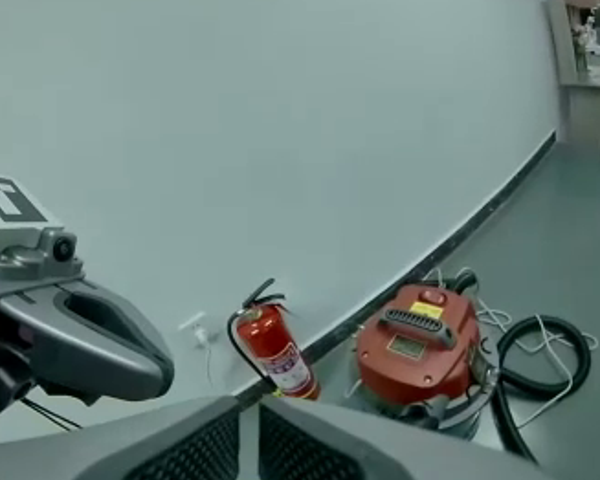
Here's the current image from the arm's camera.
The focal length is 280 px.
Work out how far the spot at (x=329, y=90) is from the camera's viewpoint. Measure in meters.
0.736 m

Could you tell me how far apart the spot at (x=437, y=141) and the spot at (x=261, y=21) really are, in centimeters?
75.6 cm

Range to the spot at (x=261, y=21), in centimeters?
59.4 cm

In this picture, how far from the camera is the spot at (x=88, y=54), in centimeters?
42.9 cm

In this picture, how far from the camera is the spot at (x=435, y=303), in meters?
0.534 m

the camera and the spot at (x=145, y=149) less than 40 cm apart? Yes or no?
no

